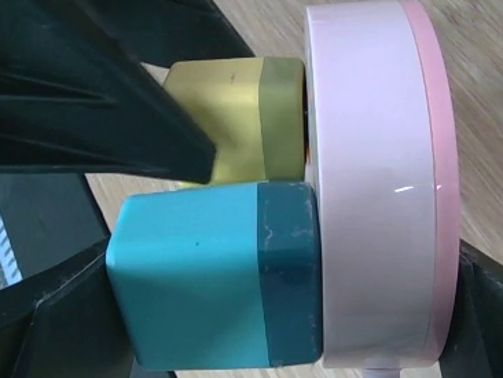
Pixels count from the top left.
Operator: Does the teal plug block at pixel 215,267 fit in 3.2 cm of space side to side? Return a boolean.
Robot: false
